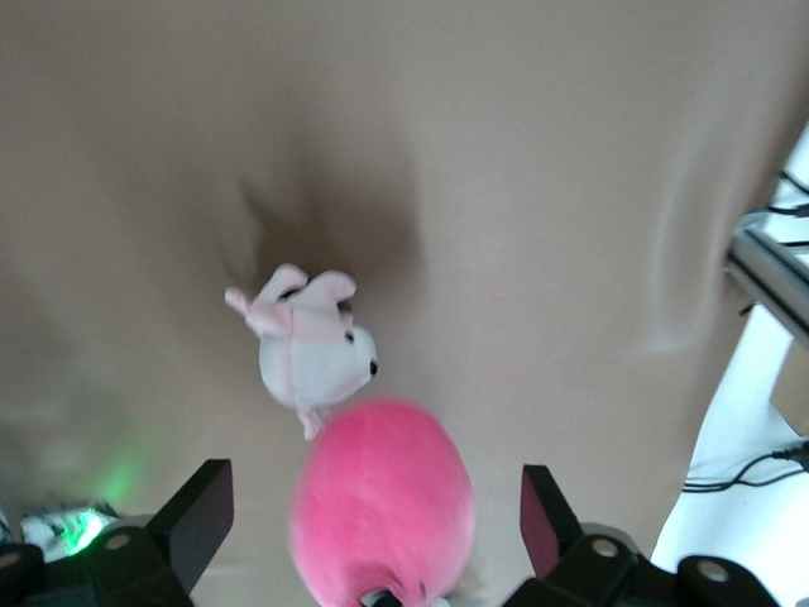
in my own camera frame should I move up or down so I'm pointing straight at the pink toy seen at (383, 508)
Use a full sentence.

From the wrist cam's viewpoint, getting the tool on the pink toy seen at (383, 508) means going down.

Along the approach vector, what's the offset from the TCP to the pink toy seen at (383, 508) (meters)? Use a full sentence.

The along-axis distance from the fingertips to the pink toy seen at (383, 508) works out to 0.154 meters.

